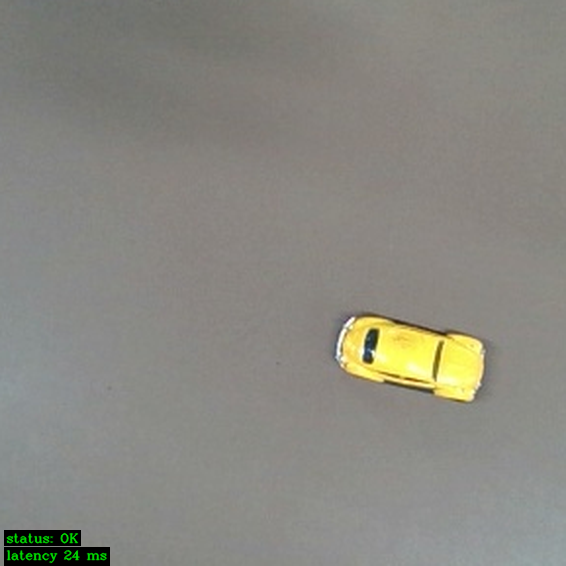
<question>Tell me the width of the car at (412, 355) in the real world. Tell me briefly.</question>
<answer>roughly 44 mm</answer>
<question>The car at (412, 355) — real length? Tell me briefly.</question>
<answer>Roughly 109 mm.</answer>
